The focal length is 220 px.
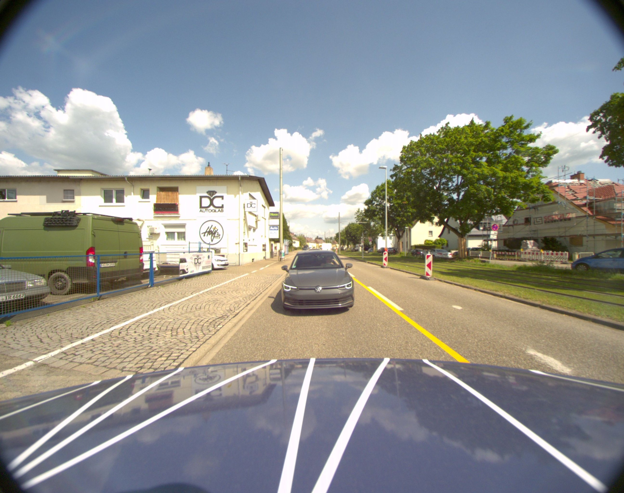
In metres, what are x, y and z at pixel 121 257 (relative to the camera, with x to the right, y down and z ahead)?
(-6.78, 0.32, 7.76)

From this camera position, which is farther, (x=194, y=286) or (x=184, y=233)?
(x=184, y=233)

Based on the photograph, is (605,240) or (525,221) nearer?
(605,240)

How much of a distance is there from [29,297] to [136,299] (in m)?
2.13

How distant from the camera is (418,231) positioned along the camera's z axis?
59.7m

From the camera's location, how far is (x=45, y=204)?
707 inches

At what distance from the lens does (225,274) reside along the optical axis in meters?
13.1

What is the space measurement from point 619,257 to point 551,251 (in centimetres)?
1844

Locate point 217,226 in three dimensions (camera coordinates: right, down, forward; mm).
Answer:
(-7767, -1807, 17851)

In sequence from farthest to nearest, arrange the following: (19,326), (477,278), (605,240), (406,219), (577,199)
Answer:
(406,219), (577,199), (605,240), (477,278), (19,326)

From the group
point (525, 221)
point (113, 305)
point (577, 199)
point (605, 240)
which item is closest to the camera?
point (113, 305)

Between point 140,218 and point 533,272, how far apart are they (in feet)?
93.0

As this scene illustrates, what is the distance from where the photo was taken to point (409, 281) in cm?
1067

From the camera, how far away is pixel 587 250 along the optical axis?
23383 millimetres

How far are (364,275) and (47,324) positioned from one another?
38.6ft

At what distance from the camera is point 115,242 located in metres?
7.54

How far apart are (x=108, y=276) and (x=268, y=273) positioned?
8503 mm

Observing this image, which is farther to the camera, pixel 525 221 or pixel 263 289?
pixel 525 221

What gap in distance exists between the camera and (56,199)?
65.5ft

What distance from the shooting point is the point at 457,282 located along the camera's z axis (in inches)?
379

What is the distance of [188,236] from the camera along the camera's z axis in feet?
58.7

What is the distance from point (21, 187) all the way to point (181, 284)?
69.0ft

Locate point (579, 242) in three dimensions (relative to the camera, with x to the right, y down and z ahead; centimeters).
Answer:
(2949, -69, 2428)
